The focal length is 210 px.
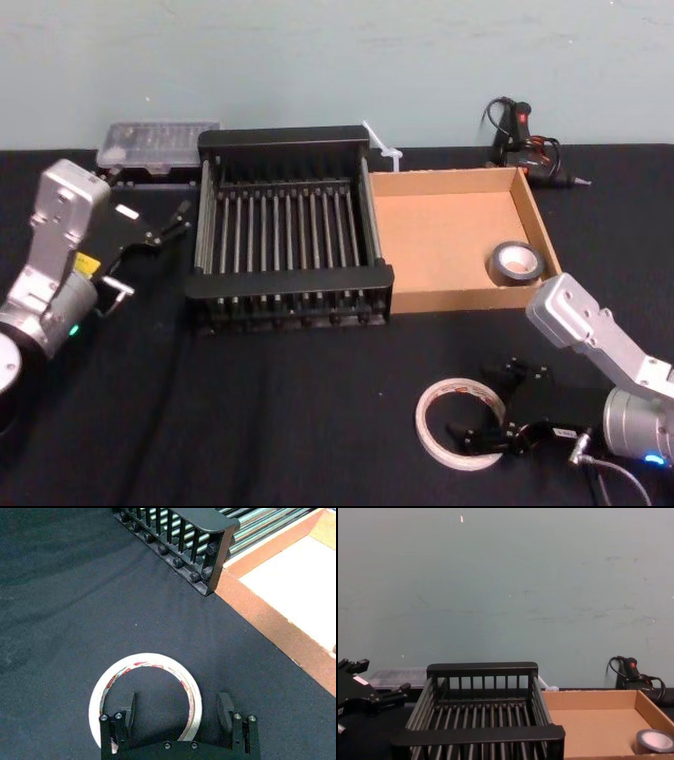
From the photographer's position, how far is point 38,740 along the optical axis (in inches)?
6.40

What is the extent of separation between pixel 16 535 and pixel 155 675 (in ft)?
0.97

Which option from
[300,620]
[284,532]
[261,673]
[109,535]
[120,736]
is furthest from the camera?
[109,535]

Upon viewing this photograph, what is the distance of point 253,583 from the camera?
9.95 inches

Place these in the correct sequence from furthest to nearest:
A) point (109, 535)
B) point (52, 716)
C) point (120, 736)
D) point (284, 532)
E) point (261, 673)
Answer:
1. point (109, 535)
2. point (284, 532)
3. point (261, 673)
4. point (52, 716)
5. point (120, 736)

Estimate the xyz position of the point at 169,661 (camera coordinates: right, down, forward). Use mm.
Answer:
(1, 23, 191)

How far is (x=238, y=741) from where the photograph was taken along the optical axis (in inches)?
5.49

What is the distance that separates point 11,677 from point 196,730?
17.2 cm

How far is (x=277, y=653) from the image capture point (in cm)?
20.6

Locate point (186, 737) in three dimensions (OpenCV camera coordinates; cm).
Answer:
(1.3, 7.9, 16.3)

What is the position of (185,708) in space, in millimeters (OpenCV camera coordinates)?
(14, 62, 177)

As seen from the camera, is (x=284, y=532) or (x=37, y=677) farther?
(x=284, y=532)

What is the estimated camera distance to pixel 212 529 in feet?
0.55

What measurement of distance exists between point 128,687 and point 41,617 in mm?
128

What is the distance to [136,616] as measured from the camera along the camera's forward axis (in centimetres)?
22.6

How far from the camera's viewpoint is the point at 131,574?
10.17 inches

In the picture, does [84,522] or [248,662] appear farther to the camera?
[84,522]

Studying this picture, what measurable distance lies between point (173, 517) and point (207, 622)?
0.542ft

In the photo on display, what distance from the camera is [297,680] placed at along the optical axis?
0.630ft

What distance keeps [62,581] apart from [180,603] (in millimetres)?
147

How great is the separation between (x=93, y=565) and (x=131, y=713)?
0.650 feet

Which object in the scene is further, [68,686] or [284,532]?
[284,532]

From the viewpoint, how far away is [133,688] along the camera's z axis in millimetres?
185
